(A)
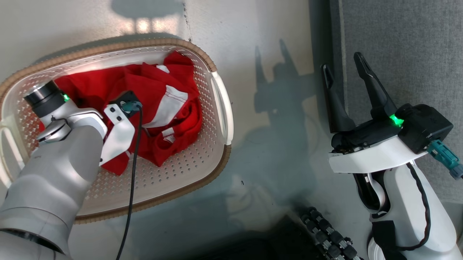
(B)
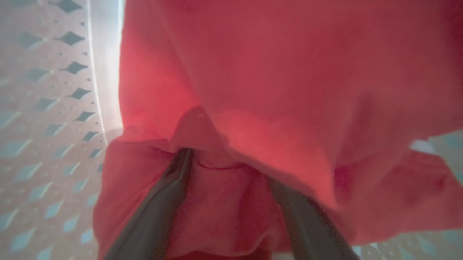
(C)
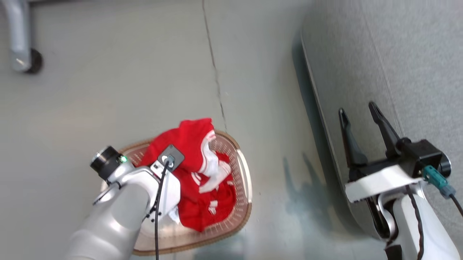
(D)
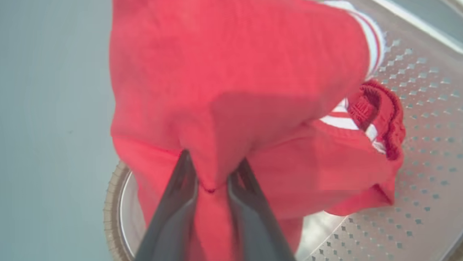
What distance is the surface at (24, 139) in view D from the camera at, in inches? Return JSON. {"result_in": 16}
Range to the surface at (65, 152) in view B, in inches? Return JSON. {"result_in": 3}
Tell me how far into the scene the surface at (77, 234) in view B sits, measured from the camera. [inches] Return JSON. {"result_in": 4}
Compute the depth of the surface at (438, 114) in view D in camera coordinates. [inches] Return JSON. {"result_in": 9}
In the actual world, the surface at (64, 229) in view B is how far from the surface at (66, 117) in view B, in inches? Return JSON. {"result_in": 2}
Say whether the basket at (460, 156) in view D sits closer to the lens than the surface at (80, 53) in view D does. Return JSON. {"result": true}
